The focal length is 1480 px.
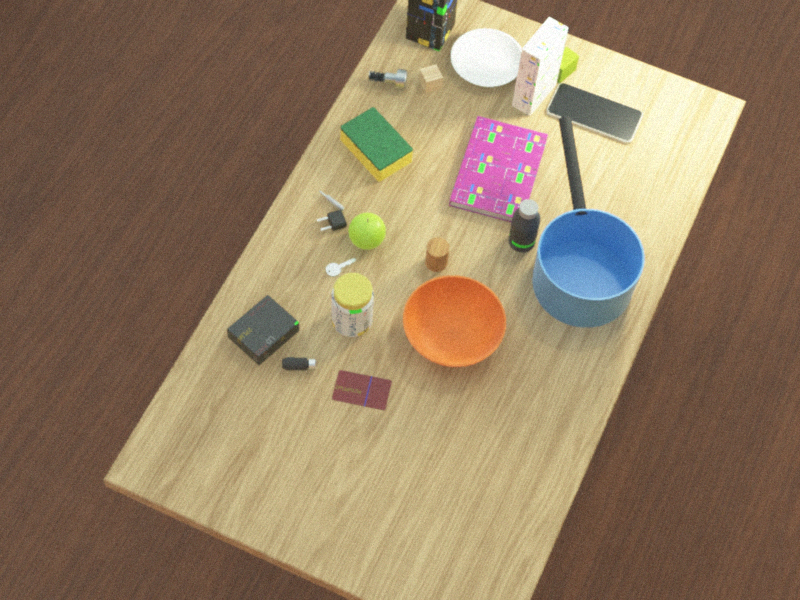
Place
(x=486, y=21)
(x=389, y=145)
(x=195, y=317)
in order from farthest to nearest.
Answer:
(x=195, y=317), (x=486, y=21), (x=389, y=145)

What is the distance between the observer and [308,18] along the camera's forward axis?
3.68 meters

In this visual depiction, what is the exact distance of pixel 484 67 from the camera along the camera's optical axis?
8.647ft

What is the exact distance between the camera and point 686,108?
8.575 feet

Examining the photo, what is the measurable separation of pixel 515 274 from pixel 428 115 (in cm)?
34.9

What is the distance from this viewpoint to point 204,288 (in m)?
3.29

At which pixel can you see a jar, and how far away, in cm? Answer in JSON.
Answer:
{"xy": [352, 305], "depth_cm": 227.2}

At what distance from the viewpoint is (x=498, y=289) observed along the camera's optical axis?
2.41 metres

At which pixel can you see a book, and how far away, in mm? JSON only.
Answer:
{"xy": [498, 169], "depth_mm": 2512}

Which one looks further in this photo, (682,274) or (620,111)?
(682,274)

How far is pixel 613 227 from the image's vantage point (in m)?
2.40

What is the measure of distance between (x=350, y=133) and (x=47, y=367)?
3.407 ft

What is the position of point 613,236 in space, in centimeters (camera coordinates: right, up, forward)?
(35.0, 10.4, 242.0)

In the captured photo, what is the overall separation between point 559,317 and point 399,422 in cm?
31.8

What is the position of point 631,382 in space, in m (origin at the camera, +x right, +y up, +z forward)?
(0.504, -0.180, 3.213)

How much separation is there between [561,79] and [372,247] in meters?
0.50

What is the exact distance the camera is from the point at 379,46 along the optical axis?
265.5cm

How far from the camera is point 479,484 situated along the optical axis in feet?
7.36

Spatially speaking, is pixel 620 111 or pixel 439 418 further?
pixel 620 111
